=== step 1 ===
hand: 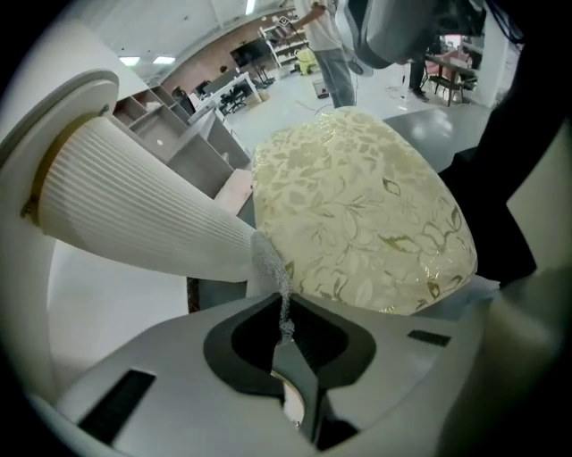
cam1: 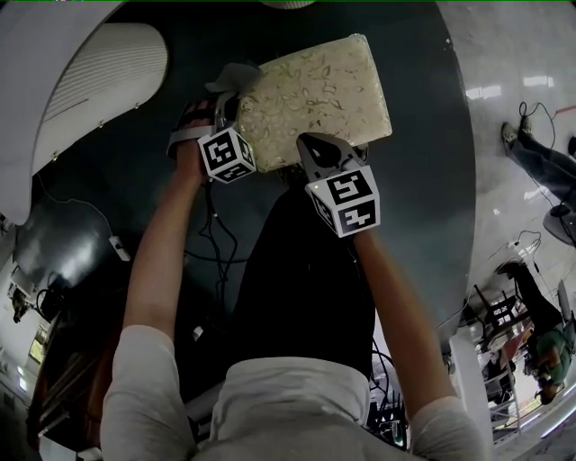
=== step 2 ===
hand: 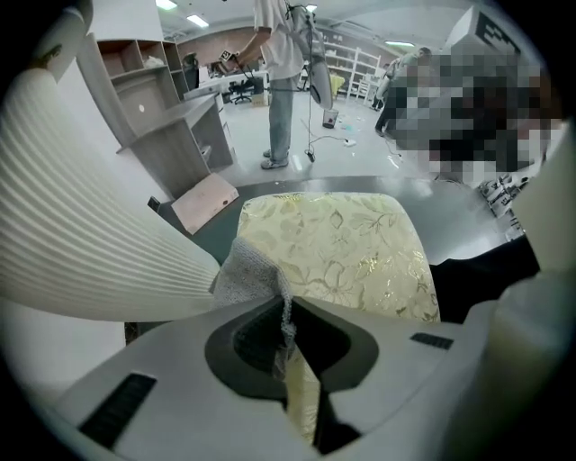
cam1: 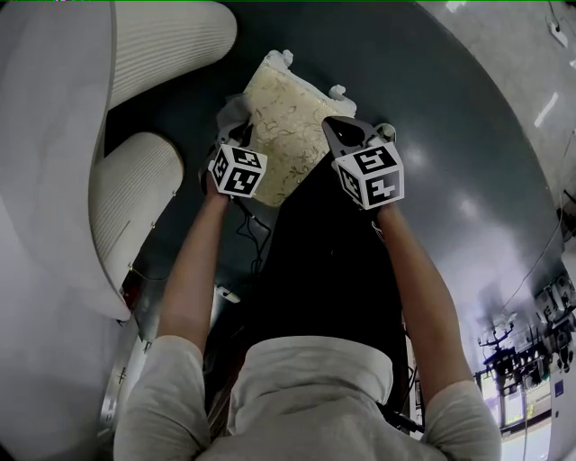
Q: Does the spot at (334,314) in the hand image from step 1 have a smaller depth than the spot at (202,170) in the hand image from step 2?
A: Yes.
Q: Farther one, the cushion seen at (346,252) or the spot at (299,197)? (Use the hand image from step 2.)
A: spot at (299,197)
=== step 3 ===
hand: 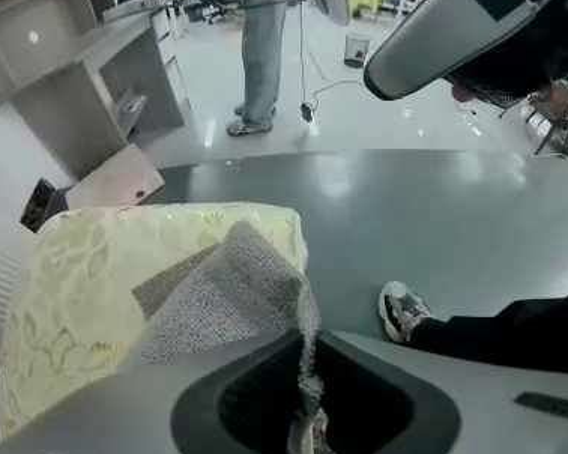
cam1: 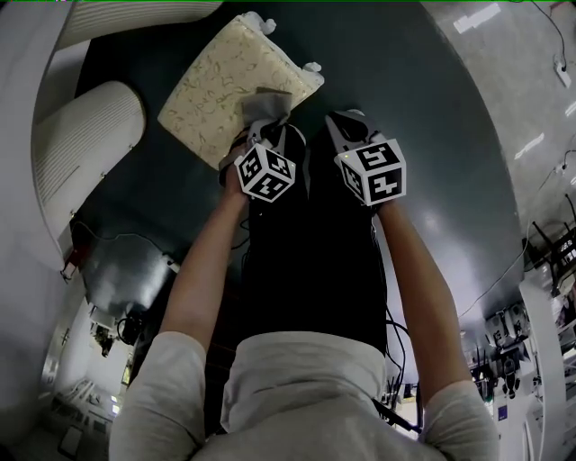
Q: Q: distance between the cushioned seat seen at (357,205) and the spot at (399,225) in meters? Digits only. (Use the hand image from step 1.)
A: 0.044
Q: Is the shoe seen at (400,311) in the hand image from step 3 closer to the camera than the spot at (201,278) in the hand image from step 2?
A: No.
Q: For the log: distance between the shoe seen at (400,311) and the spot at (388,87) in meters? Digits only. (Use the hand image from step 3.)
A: 0.501
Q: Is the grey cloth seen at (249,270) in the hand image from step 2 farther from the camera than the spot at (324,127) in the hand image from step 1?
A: No.
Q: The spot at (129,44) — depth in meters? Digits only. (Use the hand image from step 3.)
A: 0.882
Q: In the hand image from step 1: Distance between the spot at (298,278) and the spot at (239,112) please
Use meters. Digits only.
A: 4.182
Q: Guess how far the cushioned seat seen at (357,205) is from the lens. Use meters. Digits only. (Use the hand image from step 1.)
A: 0.126
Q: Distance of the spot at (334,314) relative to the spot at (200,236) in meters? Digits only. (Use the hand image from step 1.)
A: 0.356
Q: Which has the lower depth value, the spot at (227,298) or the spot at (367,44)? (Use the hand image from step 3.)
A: spot at (227,298)
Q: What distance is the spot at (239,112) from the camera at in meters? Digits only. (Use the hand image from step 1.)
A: 2.774
